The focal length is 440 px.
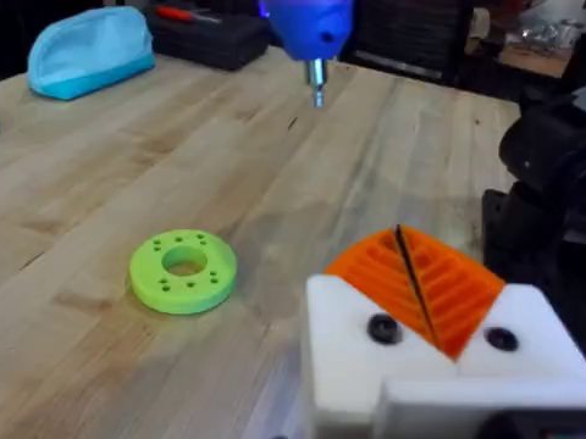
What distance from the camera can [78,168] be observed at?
1.628 ft

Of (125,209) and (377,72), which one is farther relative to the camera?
(377,72)

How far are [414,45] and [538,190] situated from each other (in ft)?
4.744

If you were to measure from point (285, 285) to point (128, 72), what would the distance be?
50.2 cm

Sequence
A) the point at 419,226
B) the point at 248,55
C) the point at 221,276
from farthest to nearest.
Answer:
the point at 248,55, the point at 419,226, the point at 221,276

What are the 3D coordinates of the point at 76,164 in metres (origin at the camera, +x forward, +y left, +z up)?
(0.502, 0.247, 0.063)

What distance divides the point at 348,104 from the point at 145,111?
32.9cm

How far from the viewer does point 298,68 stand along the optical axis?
33.96 inches

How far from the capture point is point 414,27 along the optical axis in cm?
165.3

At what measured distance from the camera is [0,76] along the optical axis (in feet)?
8.001

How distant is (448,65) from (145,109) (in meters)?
1.340

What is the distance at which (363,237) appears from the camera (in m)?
0.460

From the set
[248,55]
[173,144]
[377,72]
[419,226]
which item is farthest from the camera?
[377,72]

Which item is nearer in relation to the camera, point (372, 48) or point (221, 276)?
point (221, 276)

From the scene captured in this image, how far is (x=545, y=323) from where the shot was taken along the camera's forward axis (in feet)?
0.391

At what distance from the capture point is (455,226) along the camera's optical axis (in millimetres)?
504

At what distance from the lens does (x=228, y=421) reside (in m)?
0.288

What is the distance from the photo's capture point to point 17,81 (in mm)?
655

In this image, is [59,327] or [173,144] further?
[173,144]

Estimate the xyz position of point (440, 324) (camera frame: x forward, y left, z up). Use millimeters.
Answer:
(124, -41, -29)

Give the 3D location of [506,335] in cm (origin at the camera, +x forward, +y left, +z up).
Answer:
(11.3, -5.4, -2.9)

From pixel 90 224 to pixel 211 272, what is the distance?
14.3cm

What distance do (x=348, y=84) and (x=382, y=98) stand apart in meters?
0.075
